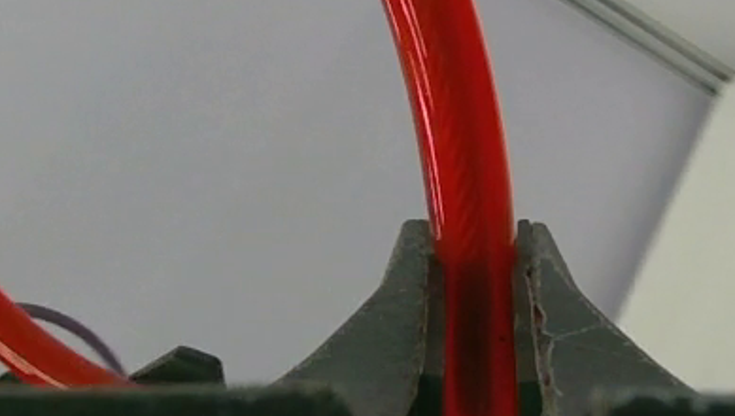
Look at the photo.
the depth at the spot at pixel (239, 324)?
32.3 inches from the camera.
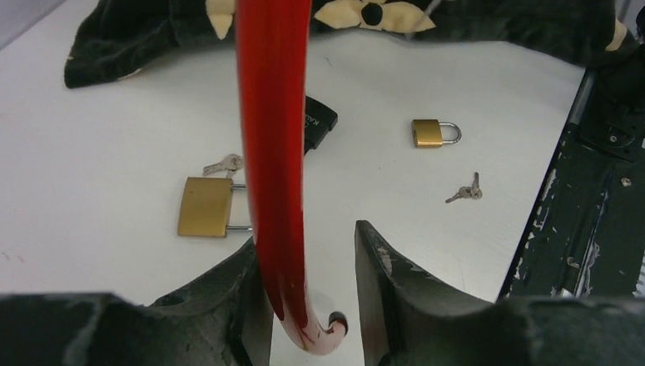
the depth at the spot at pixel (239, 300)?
3.0 inches from the camera.
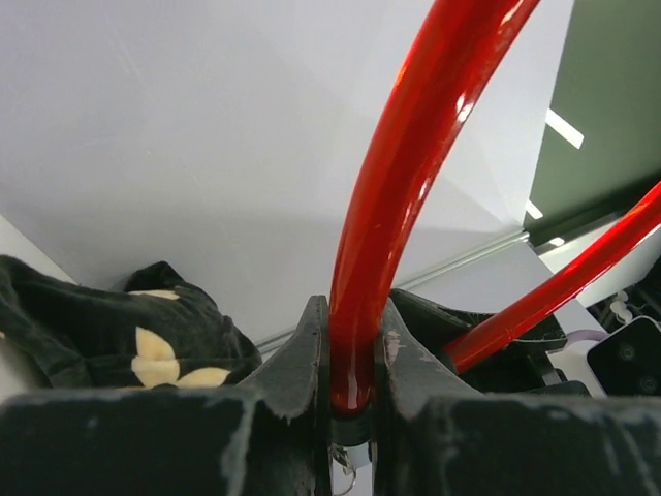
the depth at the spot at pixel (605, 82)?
45.9 inches from the camera.
